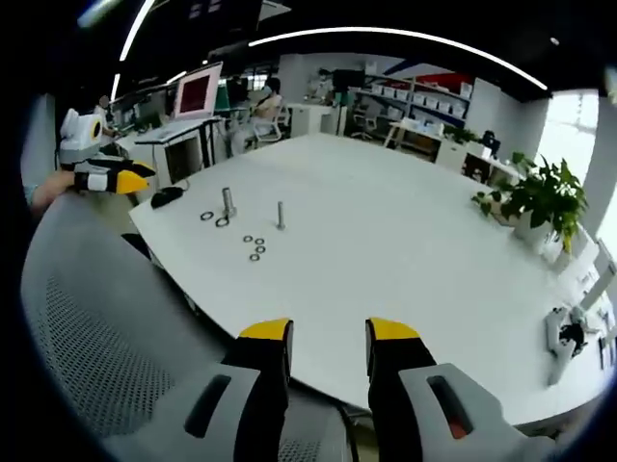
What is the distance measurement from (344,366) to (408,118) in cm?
346.6

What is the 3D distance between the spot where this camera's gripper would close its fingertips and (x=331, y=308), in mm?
164

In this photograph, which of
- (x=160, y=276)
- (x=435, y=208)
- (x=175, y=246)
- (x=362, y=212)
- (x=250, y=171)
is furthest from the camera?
(x=250, y=171)

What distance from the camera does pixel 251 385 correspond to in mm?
48

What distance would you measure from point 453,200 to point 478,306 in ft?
1.518

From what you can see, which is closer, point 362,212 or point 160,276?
point 160,276

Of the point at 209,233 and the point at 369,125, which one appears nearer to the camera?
the point at 209,233

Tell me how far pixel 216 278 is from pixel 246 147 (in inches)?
91.65

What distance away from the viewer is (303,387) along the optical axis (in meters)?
0.185

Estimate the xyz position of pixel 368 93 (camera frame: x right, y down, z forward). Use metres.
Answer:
(1.178, -3.553, 4.346)

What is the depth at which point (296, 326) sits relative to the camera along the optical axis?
25.2cm

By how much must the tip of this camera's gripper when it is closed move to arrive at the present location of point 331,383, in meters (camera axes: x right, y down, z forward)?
(-0.002, 0.127, 0.064)

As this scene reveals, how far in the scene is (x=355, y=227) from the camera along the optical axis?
44.2 centimetres

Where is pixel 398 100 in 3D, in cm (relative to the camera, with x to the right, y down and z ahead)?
(187.0, -323.3, 407.4)

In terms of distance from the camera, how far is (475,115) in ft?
10.237

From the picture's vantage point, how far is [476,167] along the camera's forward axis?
9.169 ft

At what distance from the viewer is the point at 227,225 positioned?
40.8 cm

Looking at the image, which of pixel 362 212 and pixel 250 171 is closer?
pixel 362 212

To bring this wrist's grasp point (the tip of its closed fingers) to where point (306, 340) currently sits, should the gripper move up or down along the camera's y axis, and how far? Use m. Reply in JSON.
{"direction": "down", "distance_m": 0.088}

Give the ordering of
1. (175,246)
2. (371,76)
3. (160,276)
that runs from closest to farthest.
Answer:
(160,276) → (175,246) → (371,76)

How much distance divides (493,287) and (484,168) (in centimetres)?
371.2

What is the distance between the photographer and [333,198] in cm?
53.3

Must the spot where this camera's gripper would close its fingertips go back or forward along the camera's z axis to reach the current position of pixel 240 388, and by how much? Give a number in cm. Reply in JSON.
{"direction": "back", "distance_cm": 8.1}

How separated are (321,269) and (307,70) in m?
6.185

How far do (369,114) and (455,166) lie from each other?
3.151m

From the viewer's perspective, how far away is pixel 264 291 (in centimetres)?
29.3

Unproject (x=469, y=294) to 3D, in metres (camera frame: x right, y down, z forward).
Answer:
(0.280, 0.123, 0.305)
